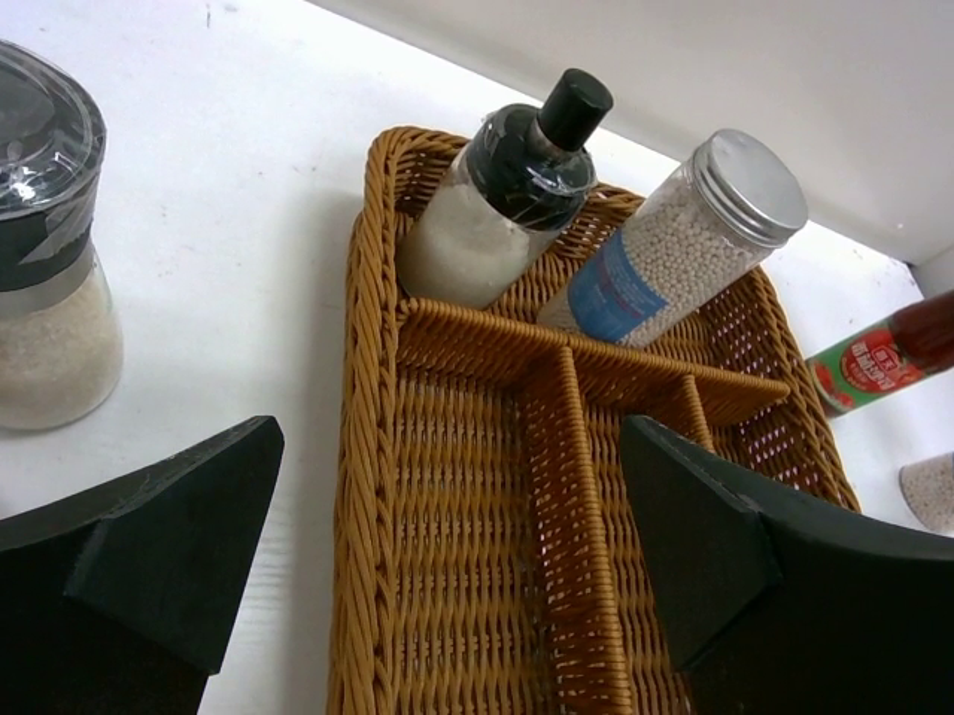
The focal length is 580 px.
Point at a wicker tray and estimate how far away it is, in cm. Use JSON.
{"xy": [354, 449], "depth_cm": 21.7}
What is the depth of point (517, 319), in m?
0.364
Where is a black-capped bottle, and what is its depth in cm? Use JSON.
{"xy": [509, 178], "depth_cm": 25.4}
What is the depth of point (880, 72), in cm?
52.3
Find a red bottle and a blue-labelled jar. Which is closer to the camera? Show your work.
Red bottle: at (880, 358), depth ~ 42.2 cm
Blue-labelled jar: at (673, 246), depth ~ 26.8 cm
Depths: 26.8 < 42.2
Closer to the camera: blue-labelled jar
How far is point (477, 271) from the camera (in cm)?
29.8
